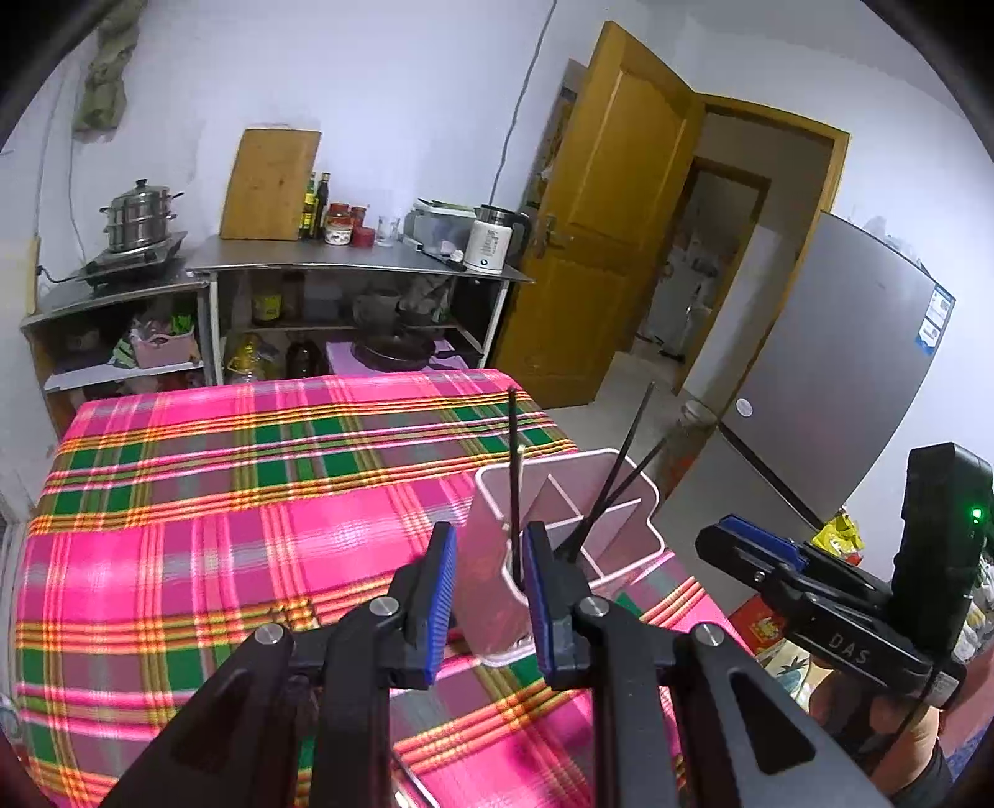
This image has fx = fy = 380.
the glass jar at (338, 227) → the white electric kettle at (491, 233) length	0.577 metres.
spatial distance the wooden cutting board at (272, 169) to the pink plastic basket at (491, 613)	1.513 metres.
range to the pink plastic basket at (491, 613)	0.258 metres.
